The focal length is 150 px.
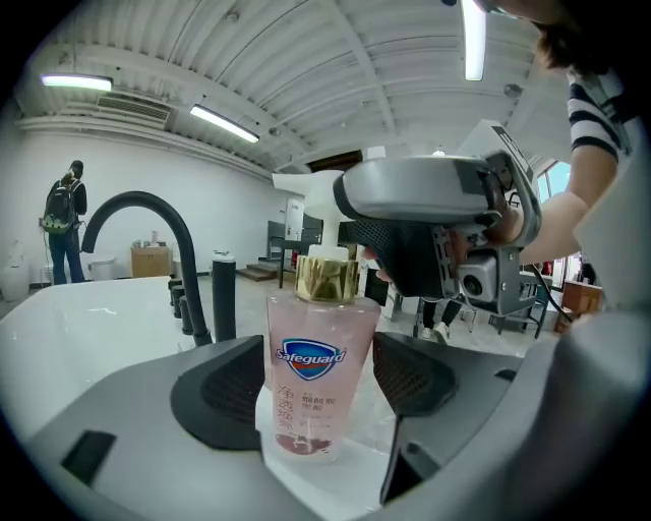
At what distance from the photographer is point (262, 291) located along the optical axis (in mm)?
2323

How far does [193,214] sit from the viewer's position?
2.382 m

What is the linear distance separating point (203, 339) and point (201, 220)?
131.05 inches

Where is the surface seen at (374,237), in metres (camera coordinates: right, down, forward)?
(0.043, -0.019, 0.124)

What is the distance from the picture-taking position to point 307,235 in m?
3.091

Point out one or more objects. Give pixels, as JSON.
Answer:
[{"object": "bottle", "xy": [311, 366]}]

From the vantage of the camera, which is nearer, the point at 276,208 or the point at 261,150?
the point at 261,150

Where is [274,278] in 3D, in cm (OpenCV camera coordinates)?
(-108.1, 39.6, 327.3)

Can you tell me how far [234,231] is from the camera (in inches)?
125.71

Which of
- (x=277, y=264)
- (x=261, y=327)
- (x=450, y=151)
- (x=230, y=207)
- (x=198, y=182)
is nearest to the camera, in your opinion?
(x=261, y=327)

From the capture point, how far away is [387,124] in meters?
1.700

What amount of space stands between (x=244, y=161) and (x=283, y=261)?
2.324 metres

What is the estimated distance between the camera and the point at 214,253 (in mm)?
2723

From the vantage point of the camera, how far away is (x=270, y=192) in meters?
3.892

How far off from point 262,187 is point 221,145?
1472mm

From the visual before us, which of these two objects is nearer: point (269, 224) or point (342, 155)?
point (342, 155)

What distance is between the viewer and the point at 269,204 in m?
3.928

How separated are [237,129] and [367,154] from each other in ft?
7.439
